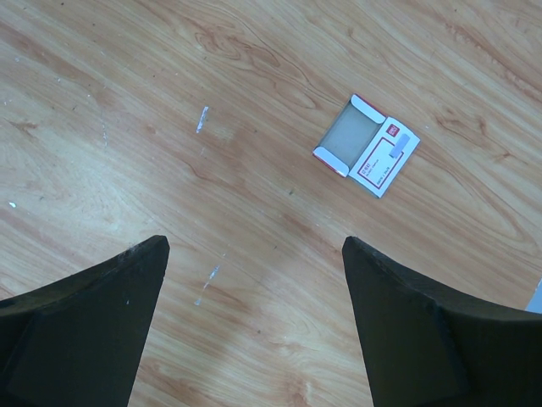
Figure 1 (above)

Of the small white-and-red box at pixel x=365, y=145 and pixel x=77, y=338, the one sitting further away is the small white-and-red box at pixel x=365, y=145.
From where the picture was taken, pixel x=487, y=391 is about 58 mm away.
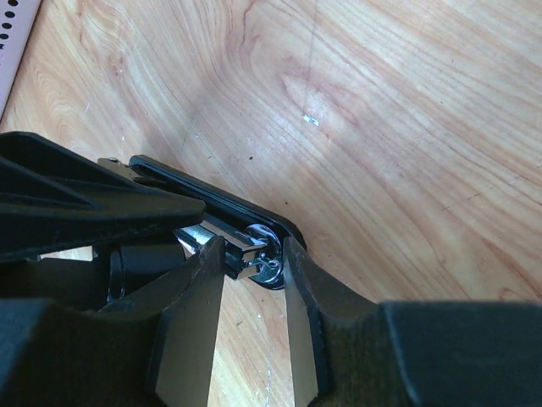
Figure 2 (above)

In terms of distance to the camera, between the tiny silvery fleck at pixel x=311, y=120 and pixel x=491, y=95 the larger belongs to the tiny silvery fleck at pixel x=311, y=120.
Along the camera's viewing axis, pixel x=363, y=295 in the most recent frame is 140 mm out.
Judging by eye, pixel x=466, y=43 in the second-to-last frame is 326 mm from the camera.
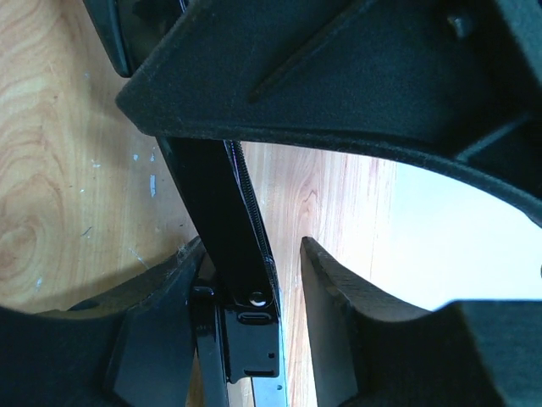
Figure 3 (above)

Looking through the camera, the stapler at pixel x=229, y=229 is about 104 mm away.
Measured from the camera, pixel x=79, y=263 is 107 mm away.
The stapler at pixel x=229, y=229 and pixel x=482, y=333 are 80 mm apart.
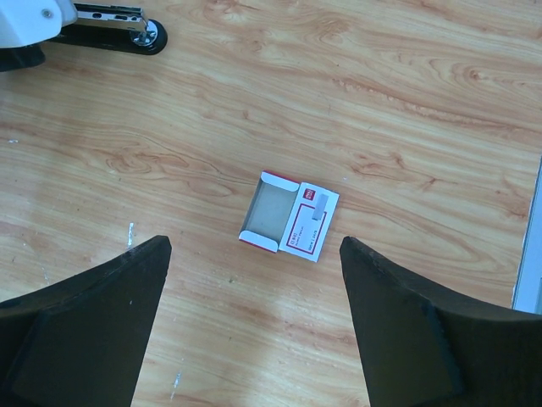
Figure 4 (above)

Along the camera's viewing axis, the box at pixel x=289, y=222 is 313 mm out.
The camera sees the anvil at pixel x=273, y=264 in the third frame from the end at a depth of 160 mm.
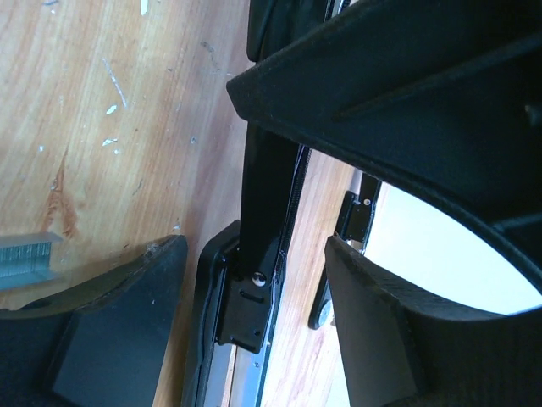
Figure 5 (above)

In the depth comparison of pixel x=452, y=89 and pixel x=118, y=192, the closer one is pixel x=452, y=89.
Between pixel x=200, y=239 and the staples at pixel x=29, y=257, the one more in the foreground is the staples at pixel x=29, y=257.
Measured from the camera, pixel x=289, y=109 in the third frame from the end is 69 mm away.
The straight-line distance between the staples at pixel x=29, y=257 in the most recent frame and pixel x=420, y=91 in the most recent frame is 119 mm.
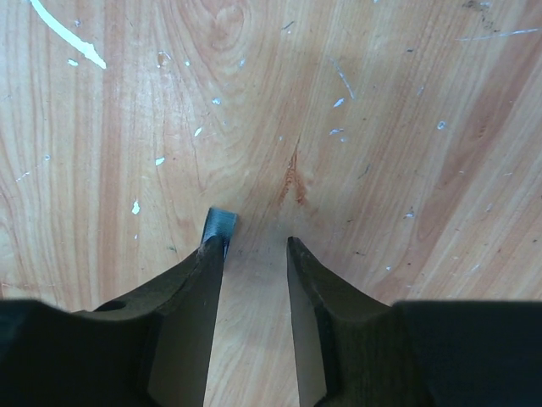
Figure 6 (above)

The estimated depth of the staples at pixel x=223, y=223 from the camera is 147 mm.
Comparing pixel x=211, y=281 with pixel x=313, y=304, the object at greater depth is pixel x=211, y=281.
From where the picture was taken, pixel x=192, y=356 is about 87 mm away.
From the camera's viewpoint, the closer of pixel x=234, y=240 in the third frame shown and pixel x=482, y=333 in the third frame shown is pixel x=482, y=333 in the third frame shown.
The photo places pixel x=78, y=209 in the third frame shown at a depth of 106 mm.
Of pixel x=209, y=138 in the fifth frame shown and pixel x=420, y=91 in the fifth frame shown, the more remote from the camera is pixel x=209, y=138 in the fifth frame shown.
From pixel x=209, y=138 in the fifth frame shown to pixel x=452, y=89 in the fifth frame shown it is 103 mm.
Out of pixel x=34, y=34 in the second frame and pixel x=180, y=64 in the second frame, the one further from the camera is pixel x=34, y=34 in the second frame.
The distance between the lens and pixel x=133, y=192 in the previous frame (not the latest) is 125 mm.
